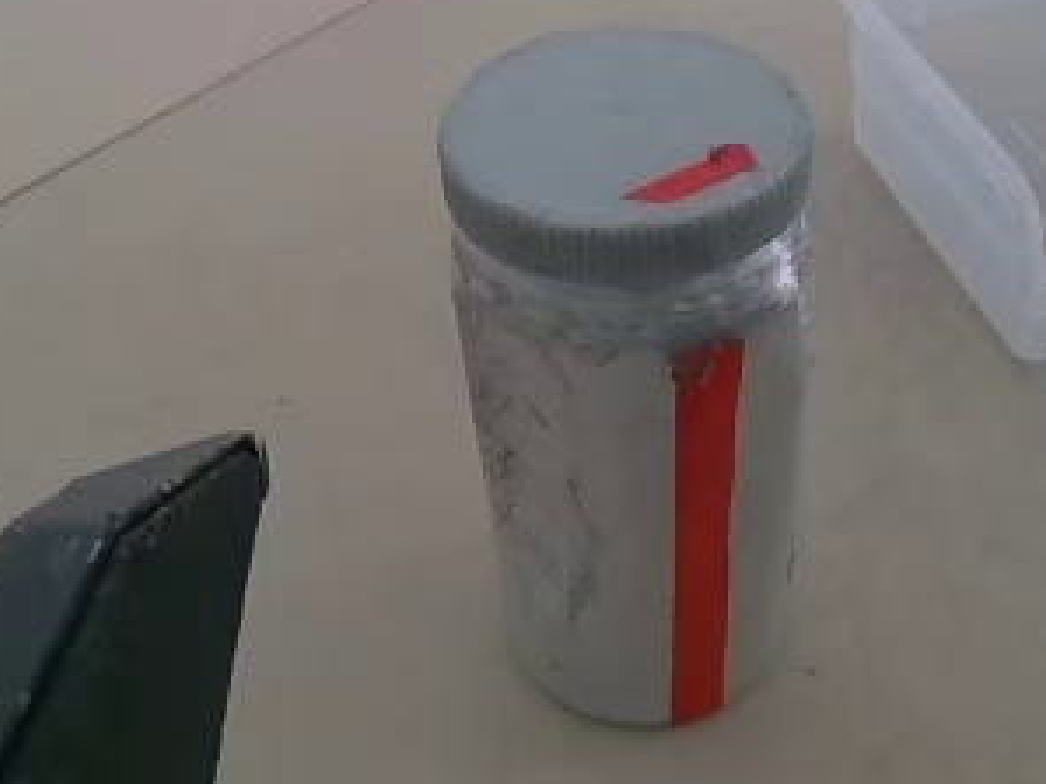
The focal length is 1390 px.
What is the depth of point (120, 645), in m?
0.073
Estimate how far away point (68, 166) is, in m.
0.362
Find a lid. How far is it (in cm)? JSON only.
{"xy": [634, 159], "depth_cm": 17.4}
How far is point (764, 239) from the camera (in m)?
0.176
